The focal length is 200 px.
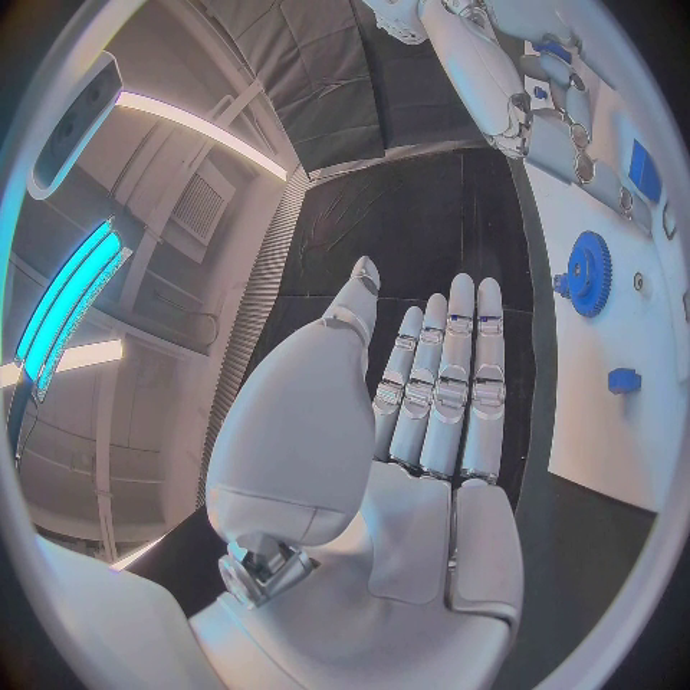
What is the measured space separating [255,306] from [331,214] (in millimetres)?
747

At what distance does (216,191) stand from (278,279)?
57.54 inches

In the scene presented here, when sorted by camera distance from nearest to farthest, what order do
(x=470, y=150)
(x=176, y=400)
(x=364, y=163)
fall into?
(x=470, y=150) < (x=364, y=163) < (x=176, y=400)

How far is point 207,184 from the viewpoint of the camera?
1494 millimetres

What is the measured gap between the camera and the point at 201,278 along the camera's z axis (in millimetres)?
1683

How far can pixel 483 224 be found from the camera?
0.634 metres

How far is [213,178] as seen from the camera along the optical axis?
153.0cm

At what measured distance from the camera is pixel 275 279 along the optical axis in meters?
1.242

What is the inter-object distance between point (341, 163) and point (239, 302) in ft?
3.879

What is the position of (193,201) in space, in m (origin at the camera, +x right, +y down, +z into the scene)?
(-1.586, -1.180, 1.418)

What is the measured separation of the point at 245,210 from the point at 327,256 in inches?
63.74

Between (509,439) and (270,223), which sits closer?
(509,439)

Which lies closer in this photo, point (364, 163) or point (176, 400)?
point (364, 163)

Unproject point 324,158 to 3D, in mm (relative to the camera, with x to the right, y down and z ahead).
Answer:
(-158, -980, 1050)

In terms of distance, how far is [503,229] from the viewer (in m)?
0.588

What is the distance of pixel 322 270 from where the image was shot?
1.011 m

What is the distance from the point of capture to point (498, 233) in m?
0.599
